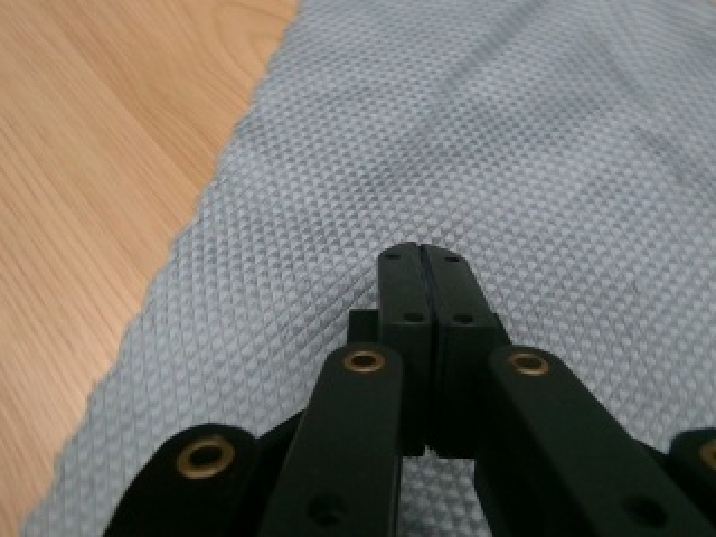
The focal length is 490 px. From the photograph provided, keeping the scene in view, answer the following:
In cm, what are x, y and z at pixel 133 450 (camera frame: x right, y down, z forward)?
(-4.3, 3.5, 9.4)

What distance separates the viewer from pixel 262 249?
126 mm

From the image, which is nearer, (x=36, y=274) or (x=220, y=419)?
(x=220, y=419)

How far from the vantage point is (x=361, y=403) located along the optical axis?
0.061 meters

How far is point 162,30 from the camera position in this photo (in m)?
0.160

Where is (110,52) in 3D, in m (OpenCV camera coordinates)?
(-0.078, -0.069, 0.157)

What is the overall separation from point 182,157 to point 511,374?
0.371 ft

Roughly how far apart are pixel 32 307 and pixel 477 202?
0.387 ft

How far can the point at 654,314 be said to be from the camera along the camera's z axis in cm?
11.9

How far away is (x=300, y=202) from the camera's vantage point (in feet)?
0.432

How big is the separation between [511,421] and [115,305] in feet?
0.337

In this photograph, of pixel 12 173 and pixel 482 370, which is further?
pixel 12 173

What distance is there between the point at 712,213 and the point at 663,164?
1.9 cm

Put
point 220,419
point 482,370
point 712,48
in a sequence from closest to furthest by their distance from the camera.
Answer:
point 482,370, point 220,419, point 712,48

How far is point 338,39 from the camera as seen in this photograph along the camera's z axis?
15.4 cm

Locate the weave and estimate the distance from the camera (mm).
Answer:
[573, 202], 131 mm

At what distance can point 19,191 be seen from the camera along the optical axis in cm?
13.9

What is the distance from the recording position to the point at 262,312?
0.109 metres
